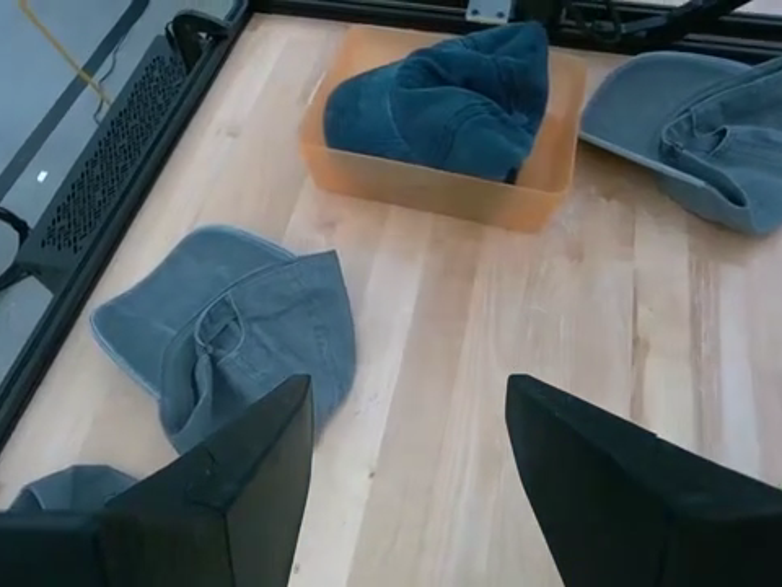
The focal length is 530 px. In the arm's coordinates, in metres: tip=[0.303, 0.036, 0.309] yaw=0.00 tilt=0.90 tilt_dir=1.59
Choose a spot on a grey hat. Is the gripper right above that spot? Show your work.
Grey hat: pixel (228, 333)
Where the gripper would land: (381, 555)
Offset right in the picture ≈ -0.126 m
Offset up in the picture ≈ 0.170 m
Picture right, in the arm's axes = (cos(yaw), sin(yaw)) = (cos(0.00), sin(0.00)) = (1.000, 0.000)
Picture up, in the arm's axes = (-sin(yaw), cos(yaw)) = (0.000, 1.000)
Move = offset right * picture right + offset up * picture up = -0.126 * (1.000, 0.000) + 0.170 * (0.000, 1.000) = (-0.126, 0.170) m
New position = tip + move = (0.303, 0.036) + (-0.126, 0.170) = (0.177, 0.206) m
Distance to move = sqrt((-0.126)^2 + 0.170^2) = 0.212 m
Lined up (within 0.02 m)? 0.212 >= 0.02, so no
